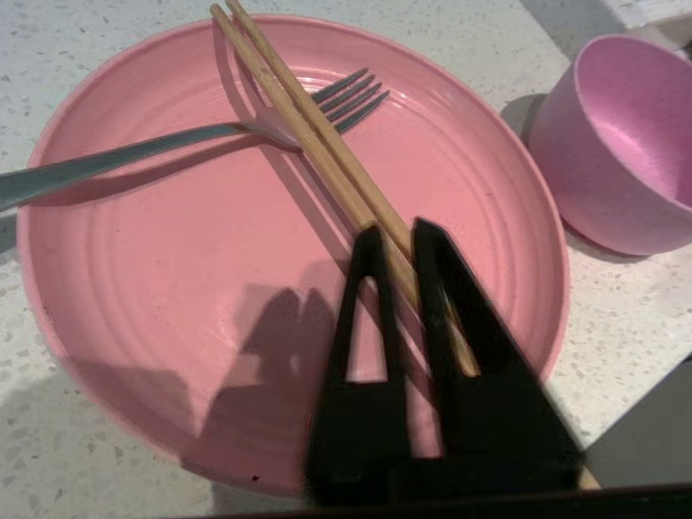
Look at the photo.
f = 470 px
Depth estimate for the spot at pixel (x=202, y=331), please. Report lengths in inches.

about 6.4 inches

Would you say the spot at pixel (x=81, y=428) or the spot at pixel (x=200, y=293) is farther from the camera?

the spot at pixel (x=200, y=293)

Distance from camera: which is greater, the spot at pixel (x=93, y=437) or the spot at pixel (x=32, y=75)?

the spot at pixel (x=32, y=75)

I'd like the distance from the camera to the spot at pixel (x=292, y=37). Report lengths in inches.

about 8.2 inches

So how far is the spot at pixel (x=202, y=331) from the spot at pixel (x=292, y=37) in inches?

about 5.2 inches

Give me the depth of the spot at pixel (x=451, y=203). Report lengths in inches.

about 8.0 inches

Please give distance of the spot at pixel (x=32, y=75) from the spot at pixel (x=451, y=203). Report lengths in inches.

about 7.1 inches

